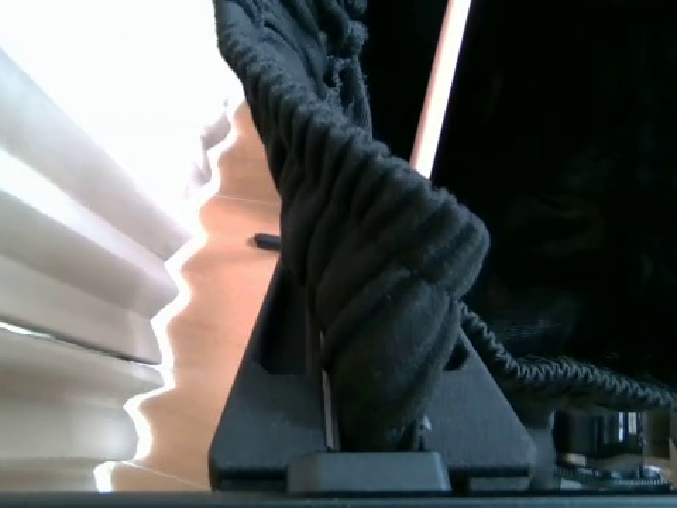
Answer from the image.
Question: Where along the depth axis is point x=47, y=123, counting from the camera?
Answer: 744 mm

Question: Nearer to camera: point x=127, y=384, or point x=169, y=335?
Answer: point x=127, y=384

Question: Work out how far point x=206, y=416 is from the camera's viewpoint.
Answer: 1199 mm

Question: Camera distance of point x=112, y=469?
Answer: 1123 mm

